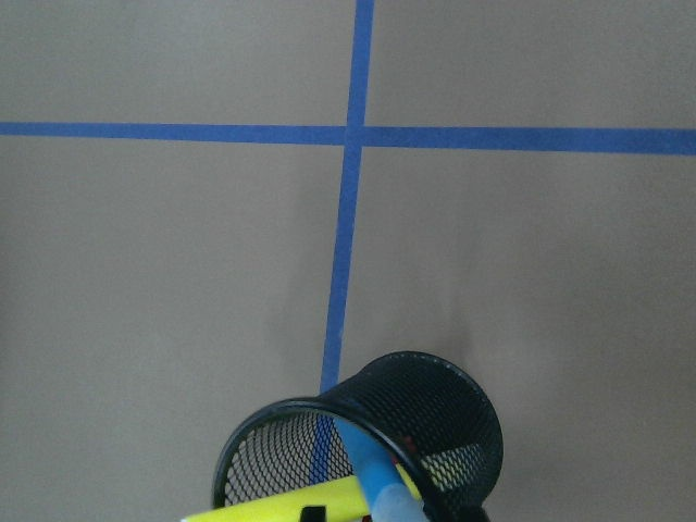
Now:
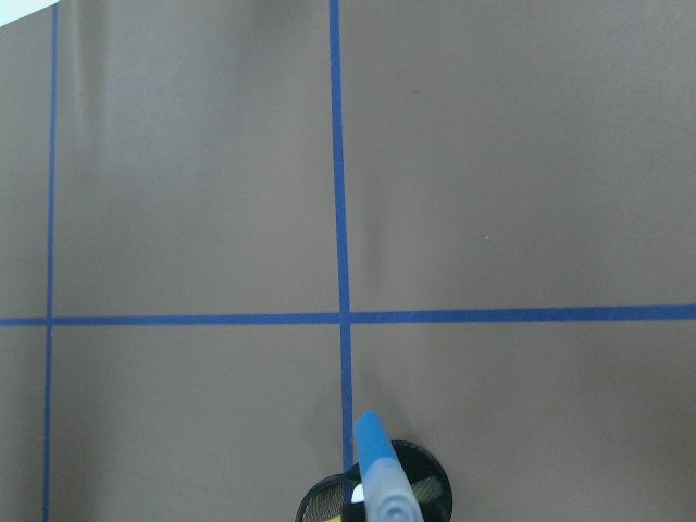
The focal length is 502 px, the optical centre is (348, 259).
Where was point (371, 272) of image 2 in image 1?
[411, 56]
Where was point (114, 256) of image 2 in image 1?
[22, 32]
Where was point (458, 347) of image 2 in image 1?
[553, 198]
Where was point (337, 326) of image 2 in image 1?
[341, 148]
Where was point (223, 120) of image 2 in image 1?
out of view
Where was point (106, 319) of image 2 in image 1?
[7, 127]
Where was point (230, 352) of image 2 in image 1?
[168, 185]
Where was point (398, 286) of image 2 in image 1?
[457, 82]
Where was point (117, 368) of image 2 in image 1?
[19, 198]
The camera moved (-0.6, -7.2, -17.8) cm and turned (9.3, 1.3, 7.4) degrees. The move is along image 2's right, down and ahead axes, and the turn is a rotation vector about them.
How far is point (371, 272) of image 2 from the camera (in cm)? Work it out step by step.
Same point in image 1: (411, 56)
Lens distortion: small
Corrected for the turn = (411, 56) rotated by (-9.3, -1.3, -7.4) degrees = (376, 141)
Parallax in y = 141 − 272 = -131 px
Pixels from centre = 141 − 259 = -118 px
Depth = (focal length × move down − pixels from centre × move ahead) ÷ parallax = (502 × (-7.2) − (-118) × (-17.8)) ÷ (-131) = (-3614.4 − 2100.4) ÷ (-131) = -5714.8 ÷ (-131) = 43.6 cm
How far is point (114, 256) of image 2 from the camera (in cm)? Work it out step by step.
Same point in image 1: (22, 32)
Lens distortion: small
Corrected for the turn = (22, 32) rotated by (-9.3, -1.3, -7.4) degrees = (2, 163)
Parallax in x = 2 − 114 = -112 px
Pixels from centre = 2 − 348 = -346 px
Depth = (focal length × move right − pixels from centre × move ahead) ÷ parallax = (502 × (-0.6) − (-346) × (-17.8)) ÷ (-112) = (-301.2 − 6158.8) ÷ (-112) = -6460 ÷ (-112) = 57.7 cm
